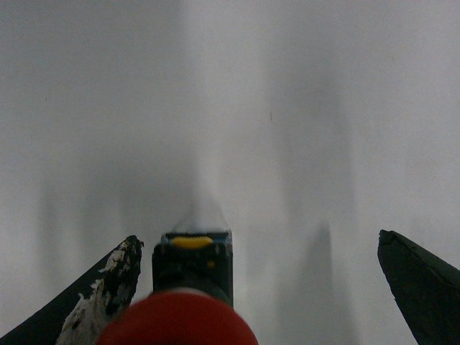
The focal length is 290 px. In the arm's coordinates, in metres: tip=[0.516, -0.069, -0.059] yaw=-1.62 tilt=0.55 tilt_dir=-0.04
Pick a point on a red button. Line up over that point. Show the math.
Red button: at (178, 319)
Spot straight below the gripper: (259, 234)
Offset right in the image: about -0.020 m
Offset up in the image: about -0.007 m
Image right, in the arm's axes = (cos(yaw), sin(yaw)) = (cos(-1.62), sin(-1.62)) = (-0.049, -0.999)
Image up, in the arm's axes = (-sin(yaw), cos(yaw)) = (0.999, -0.049)
Move = offset right * image right + offset up * image up = -0.020 * (-0.049, -0.999) + (-0.007) * (0.999, -0.049) = (-0.006, 0.020) m
Target = tip + move = (0.516, -0.069) + (-0.006, 0.020) = (0.510, -0.049) m
Length of the move = sqrt((-0.006)^2 + 0.020^2) = 0.021 m
Lined up before the move (within 0.02 m)? 0.021 >= 0.02, so no
